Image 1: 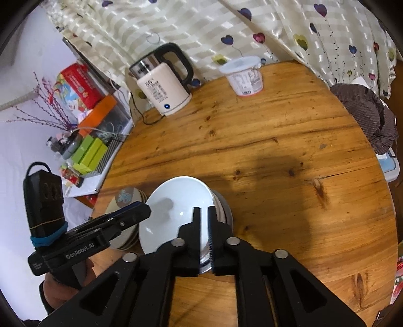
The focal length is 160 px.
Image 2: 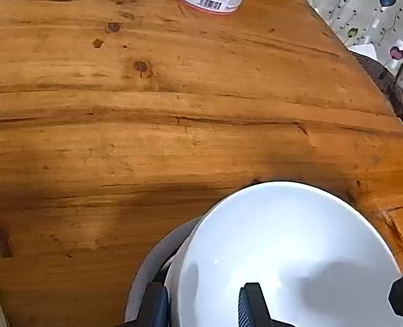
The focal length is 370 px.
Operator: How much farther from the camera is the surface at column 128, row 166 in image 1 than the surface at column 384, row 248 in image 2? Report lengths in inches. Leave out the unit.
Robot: 12.5
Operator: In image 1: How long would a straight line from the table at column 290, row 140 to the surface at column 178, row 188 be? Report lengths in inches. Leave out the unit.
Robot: 8.0
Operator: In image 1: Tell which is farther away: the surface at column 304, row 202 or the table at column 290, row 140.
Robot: table at column 290, row 140
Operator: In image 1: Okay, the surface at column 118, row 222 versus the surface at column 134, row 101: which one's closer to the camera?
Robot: surface at column 118, row 222
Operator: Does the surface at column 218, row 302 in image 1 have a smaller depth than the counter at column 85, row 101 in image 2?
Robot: yes
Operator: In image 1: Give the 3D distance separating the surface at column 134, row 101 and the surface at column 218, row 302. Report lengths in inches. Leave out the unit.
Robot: 30.0
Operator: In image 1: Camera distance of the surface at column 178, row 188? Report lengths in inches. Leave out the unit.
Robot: 7.8
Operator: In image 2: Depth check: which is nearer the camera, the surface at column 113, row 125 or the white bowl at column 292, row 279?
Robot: white bowl at column 292, row 279
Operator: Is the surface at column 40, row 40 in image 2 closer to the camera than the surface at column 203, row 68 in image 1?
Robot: yes
